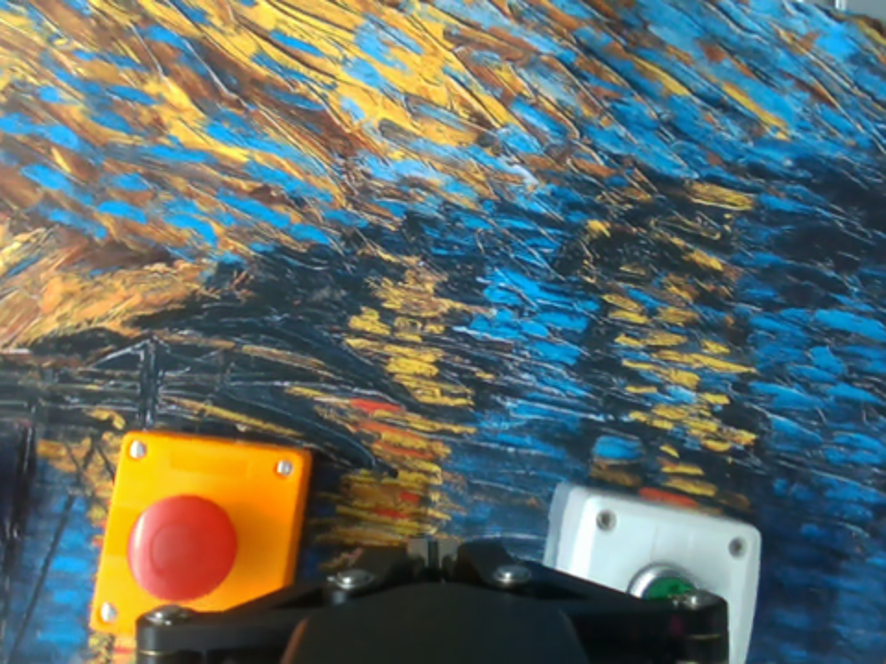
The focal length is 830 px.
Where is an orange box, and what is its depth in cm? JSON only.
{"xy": [211, 495], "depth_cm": 32.8}
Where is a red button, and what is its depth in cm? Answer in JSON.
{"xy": [181, 546], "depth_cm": 30.5}
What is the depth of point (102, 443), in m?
0.391
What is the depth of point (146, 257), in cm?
40.1
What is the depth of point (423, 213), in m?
0.409
